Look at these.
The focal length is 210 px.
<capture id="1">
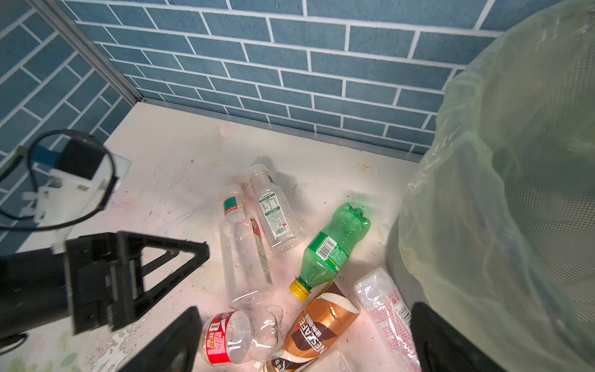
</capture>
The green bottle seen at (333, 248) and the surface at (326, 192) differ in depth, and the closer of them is the green bottle seen at (333, 248).
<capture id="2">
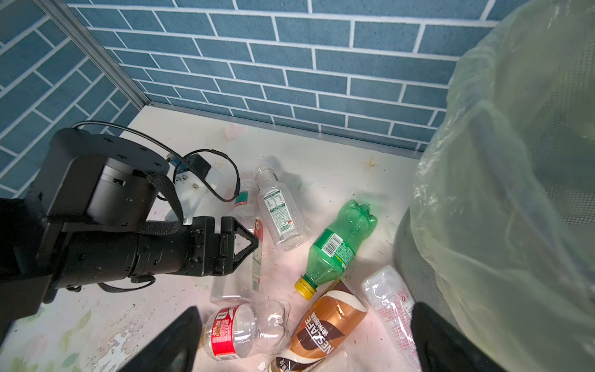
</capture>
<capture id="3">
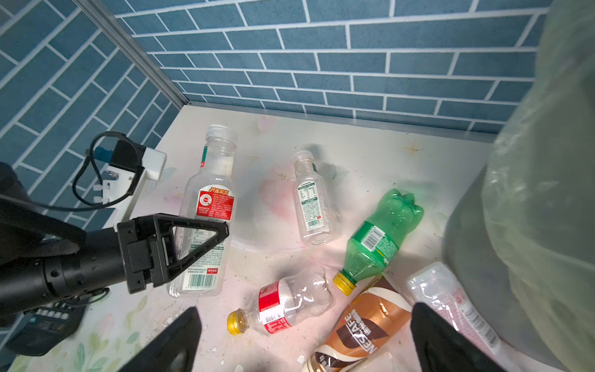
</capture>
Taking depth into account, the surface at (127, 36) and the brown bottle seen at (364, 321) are 767 millimeters apart.
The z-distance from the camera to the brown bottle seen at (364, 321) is 250 millimeters.
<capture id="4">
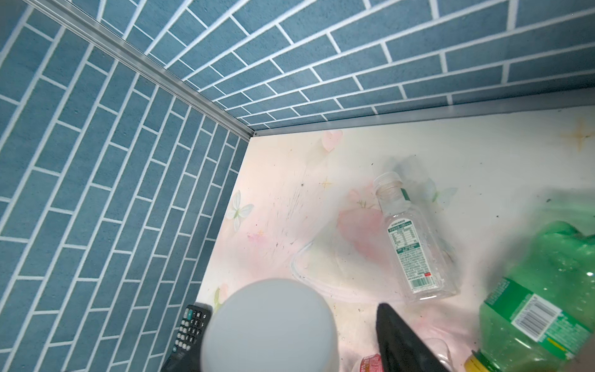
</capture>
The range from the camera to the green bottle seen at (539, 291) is 173 millimeters.
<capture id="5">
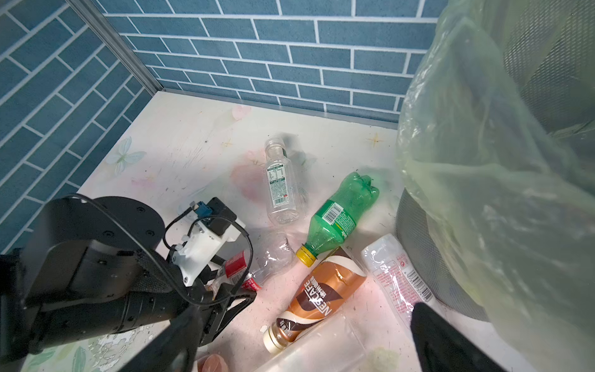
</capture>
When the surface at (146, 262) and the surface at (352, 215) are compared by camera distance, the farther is the surface at (352, 215).
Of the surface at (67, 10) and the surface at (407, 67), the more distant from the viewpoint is the surface at (67, 10).
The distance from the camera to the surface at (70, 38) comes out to 526 millimeters.
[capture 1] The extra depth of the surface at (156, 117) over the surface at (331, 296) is 298 millimeters.
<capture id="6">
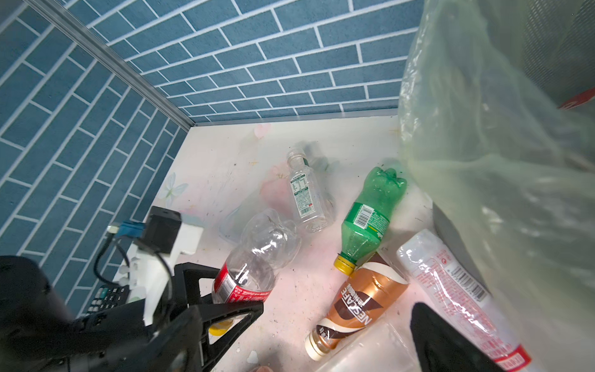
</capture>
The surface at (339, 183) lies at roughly 412 millimeters from the camera.
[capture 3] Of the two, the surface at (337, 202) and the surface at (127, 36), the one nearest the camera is the surface at (337, 202).
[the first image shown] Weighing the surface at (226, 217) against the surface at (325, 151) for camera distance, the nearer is the surface at (226, 217).
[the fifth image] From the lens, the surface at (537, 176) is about 67 millimeters away.
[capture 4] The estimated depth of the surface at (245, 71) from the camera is 439 millimeters.
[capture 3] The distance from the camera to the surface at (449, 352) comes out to 65 millimeters.
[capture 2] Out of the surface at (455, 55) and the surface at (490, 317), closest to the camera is the surface at (490, 317).
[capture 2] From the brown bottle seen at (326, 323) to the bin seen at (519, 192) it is 250 millimeters.
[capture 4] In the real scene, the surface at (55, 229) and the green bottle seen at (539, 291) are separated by 746 millimeters, point to point.
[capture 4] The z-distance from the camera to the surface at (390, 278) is 302 millimeters.
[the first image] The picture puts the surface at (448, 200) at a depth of 116 millimeters.
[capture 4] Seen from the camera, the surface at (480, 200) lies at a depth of 266 millimeters.
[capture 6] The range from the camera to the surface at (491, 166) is 67 millimeters.
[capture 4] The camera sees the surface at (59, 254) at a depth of 446 millimeters.
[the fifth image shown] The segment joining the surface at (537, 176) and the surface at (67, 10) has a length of 831 millimeters.
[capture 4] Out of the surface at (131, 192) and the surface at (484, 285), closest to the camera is the surface at (484, 285).
